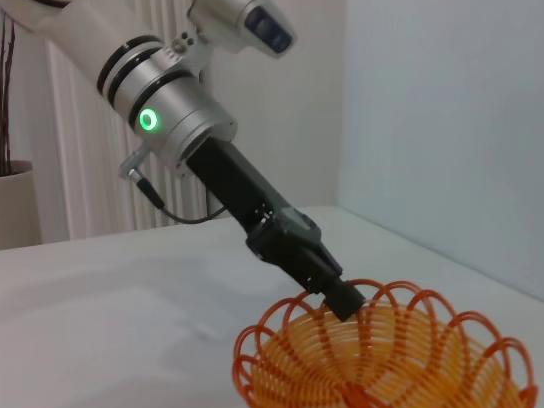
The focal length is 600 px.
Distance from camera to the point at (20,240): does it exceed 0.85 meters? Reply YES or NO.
YES
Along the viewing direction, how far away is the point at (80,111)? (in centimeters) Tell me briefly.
The point at (80,111) appears at a camera distance of 173.0 centimeters.
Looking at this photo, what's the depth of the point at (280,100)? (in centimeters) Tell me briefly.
In camera coordinates, the point at (280,100) has a depth of 138.1 centimeters.
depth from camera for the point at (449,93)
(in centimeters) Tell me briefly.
In this image, the depth of the point at (449,93) is roughly 63.6 centimeters.
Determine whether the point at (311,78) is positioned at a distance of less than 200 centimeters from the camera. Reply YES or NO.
YES
